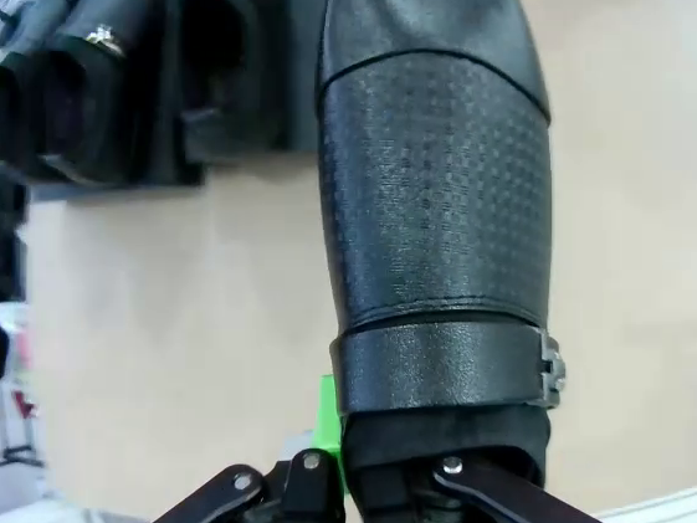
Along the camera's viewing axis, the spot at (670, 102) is 38.2 cm out.
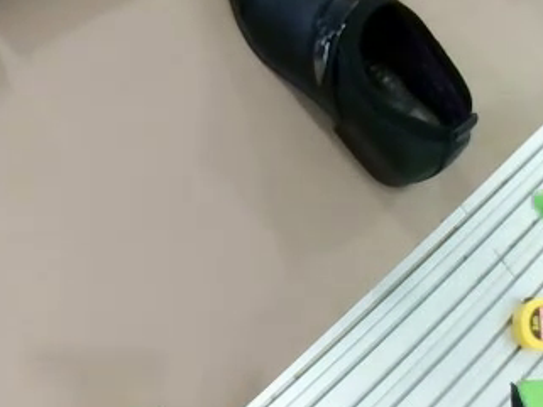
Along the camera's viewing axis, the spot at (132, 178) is 43.9 cm out.
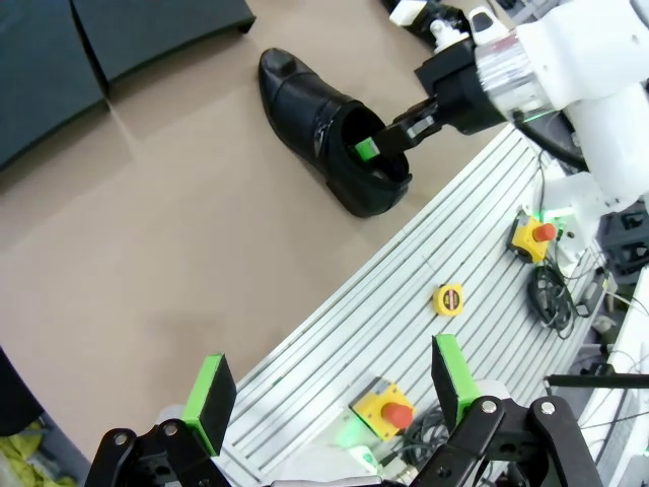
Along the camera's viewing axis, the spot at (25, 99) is 29.4 cm out.
